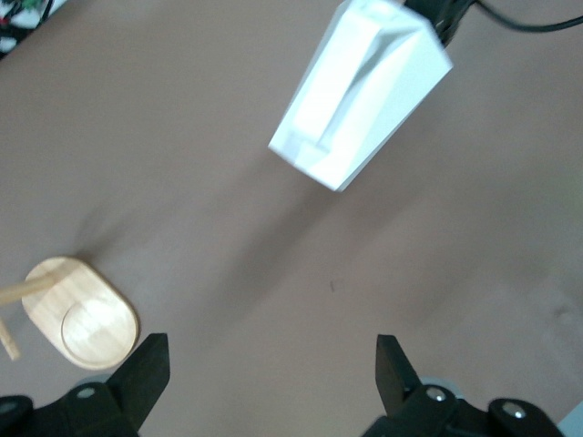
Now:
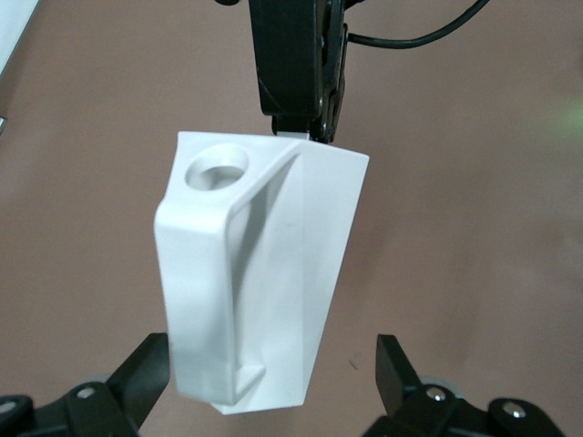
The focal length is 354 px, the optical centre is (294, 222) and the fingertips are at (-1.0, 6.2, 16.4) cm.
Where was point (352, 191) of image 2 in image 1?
[425, 83]
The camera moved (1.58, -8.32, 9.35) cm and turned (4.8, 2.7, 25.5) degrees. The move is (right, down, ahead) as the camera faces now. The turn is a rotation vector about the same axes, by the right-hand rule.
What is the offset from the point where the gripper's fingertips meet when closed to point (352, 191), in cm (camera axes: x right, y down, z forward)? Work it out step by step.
In image 1: (425, 83)
Lens distortion: small
Without the rotation = (425, 83) rotated by (-4.8, -2.7, -25.5) degrees = (340, 80)
Shift in y = 80 - 191 = -111 px
Pixels from centre = 80 - 222 = -142 px
Depth = (focal length * move down - pixels from centre * move ahead) / shift = (354 * (-8.32) - (-142) * 9.35) / (-111) = (-2945.28 - (-1327.7)) / (-111) = -1617.58 / (-111) = 14.6 cm
Right of the camera = (x - centre x) * depth / focal length = (352 - 294) * 14.6 / 354 = 2.4 cm
Down from the camera = (y - centre y) * depth / focal length = (191 - 222) * 14.6 / 354 = -1.3 cm
Offset = (right, down, depth) - fingertips = (2.4, -1.3, 14.6) - (-1.0, 6.2, 16.4) = (3.4, -7.5, -1.8) cm
Between the fingers? no
